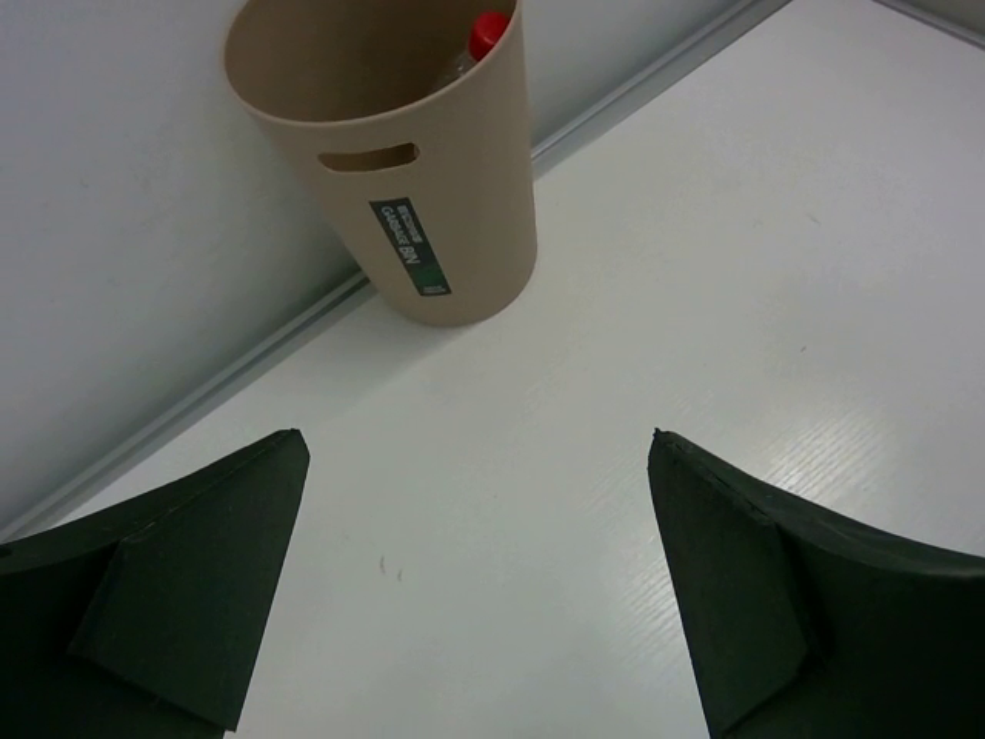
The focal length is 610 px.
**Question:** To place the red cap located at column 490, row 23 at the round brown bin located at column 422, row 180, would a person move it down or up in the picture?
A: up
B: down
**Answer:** B

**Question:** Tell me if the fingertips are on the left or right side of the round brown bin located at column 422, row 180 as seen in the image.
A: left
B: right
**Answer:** B

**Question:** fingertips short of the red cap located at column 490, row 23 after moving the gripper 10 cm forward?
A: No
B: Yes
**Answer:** B

